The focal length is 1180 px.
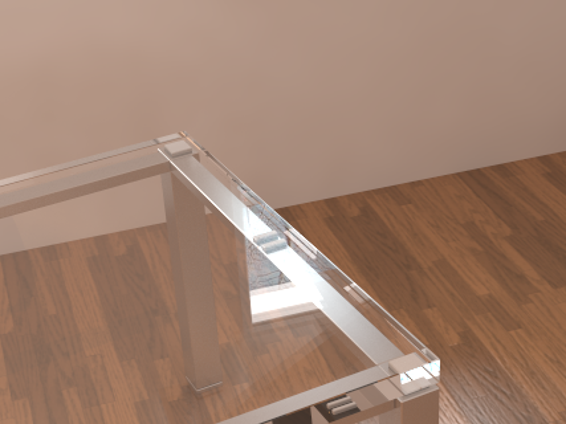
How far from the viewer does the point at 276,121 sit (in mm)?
3882

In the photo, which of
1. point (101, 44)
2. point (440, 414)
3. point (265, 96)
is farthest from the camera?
point (265, 96)

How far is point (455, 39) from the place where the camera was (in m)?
3.95

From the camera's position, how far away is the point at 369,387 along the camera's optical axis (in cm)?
192

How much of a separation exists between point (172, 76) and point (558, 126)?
1.43 metres

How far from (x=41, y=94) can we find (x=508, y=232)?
154cm

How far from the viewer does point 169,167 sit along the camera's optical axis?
267 cm

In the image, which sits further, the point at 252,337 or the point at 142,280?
the point at 142,280

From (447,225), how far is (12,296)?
1.95m

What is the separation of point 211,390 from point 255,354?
0.39 feet

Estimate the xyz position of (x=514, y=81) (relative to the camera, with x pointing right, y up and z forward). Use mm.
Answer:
(791, 444, 4089)

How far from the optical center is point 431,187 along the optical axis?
4100 mm

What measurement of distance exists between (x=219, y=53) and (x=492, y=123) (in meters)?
1.04

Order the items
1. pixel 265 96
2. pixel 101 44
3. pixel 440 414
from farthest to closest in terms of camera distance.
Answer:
pixel 265 96 → pixel 101 44 → pixel 440 414

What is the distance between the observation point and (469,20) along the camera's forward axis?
155 inches

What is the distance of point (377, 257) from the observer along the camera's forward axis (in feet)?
12.2

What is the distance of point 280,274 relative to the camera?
223 cm

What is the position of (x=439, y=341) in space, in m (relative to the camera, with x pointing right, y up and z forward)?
(0.44, -0.36, 3.30)

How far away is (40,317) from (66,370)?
0.61 feet

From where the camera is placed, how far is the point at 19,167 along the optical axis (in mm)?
3682

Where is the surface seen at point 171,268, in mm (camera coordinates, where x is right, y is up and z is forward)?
(-217, -110, 2278)

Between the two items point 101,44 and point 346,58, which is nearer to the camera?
point 101,44

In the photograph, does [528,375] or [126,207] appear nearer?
[126,207]
